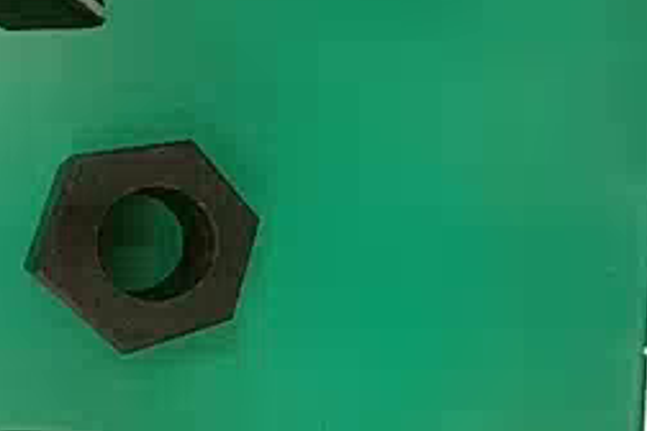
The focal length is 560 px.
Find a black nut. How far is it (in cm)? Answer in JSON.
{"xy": [70, 227], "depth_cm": 22.7}
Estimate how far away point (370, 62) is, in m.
0.37
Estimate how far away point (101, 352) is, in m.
0.28
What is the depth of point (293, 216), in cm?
33.8
